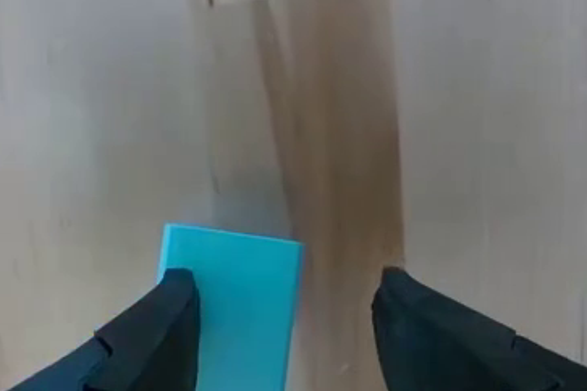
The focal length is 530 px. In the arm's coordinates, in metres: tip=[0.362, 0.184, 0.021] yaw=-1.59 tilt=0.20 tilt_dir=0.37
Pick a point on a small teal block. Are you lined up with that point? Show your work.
Small teal block: at (232, 312)
Going straight down, the gripper lands at: (284, 297)
Offset right in the picture ~ -0.011 m
Offset up in the picture ~ -0.002 m
Picture right, in the arm's axes = (cos(yaw), sin(yaw)) = (cos(-1.59), sin(-1.59)) = (-0.019, -1.000)
Picture up, in the arm's axes = (-sin(yaw), cos(yaw)) = (1.000, -0.019)
Move = offset right * picture right + offset up * picture up = -0.011 * (-0.019, -1.000) + (-0.002) * (1.000, -0.019) = (-0.002, 0.011) m
New position = tip + move = (0.362, 0.184) + (-0.002, 0.011) = (0.360, 0.195) m
Length of the move = sqrt((-0.002)**2 + 0.011**2) = 0.011 m
Lined up (within 0.02 m)? 0.011 < 0.02, so yes
